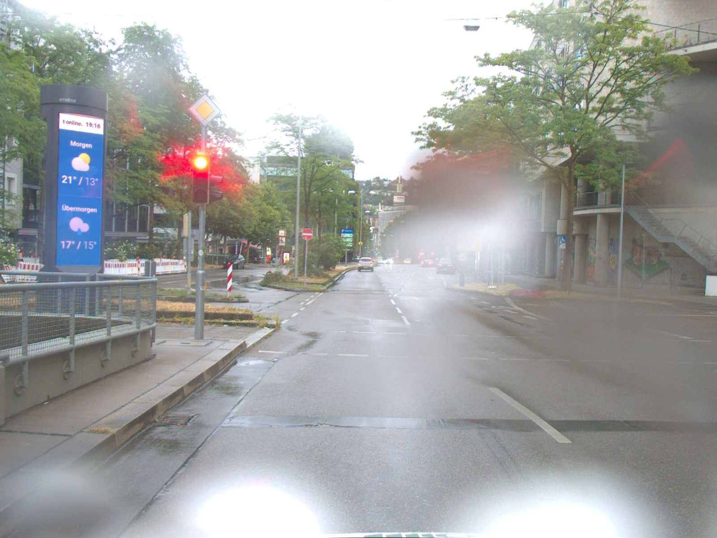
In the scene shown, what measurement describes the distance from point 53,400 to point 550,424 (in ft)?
16.0

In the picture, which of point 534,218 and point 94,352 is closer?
point 94,352

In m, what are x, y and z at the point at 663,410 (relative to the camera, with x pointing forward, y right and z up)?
(7.93, 3.39, -1.49)

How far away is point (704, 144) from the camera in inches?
1664

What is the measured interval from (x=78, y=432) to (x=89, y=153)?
39.8ft

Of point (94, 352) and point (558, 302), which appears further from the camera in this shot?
point (558, 302)

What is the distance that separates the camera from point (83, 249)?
1689 centimetres

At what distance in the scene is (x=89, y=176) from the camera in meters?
16.9

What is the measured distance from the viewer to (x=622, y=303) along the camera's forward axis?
31.5 m

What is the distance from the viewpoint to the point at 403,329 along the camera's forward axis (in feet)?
56.7

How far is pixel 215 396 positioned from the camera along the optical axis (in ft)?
28.4

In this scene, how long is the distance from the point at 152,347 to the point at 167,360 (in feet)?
1.11

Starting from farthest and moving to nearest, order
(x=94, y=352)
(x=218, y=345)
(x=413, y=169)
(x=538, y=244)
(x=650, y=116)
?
(x=538, y=244)
(x=413, y=169)
(x=650, y=116)
(x=218, y=345)
(x=94, y=352)

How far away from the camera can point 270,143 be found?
4881 cm

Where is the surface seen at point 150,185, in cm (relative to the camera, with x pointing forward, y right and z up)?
(5503, -1562, 600)

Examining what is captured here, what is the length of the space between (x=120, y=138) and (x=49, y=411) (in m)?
52.8

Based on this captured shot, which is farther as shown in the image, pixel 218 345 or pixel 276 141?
pixel 276 141

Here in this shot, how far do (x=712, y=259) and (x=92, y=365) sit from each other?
36.4 m

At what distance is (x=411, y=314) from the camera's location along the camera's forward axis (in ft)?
74.2

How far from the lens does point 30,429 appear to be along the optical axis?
6115mm

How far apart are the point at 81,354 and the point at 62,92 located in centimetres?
1030

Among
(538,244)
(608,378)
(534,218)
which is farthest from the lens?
(538,244)

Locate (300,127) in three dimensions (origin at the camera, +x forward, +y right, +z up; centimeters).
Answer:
(4442, -352, 822)
